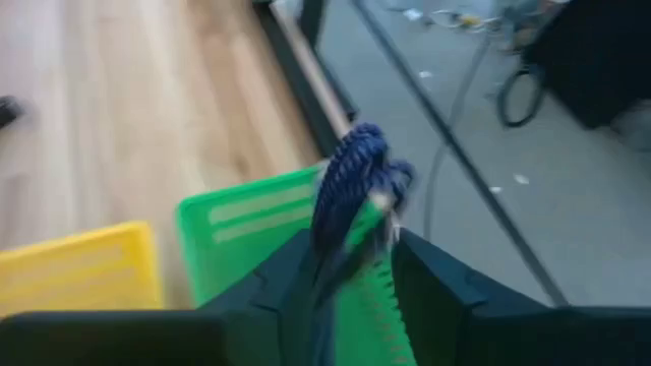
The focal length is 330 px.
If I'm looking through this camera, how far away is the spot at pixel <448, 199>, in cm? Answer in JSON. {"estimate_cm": 136.6}
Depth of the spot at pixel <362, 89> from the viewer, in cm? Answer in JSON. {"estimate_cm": 160.8}
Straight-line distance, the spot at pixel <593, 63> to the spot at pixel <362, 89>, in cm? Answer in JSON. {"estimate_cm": 119.6}
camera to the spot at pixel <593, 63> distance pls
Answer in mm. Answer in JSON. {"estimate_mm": 1662}
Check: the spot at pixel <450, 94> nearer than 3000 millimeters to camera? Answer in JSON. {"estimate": true}
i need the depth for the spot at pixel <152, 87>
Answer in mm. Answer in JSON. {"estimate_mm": 288}
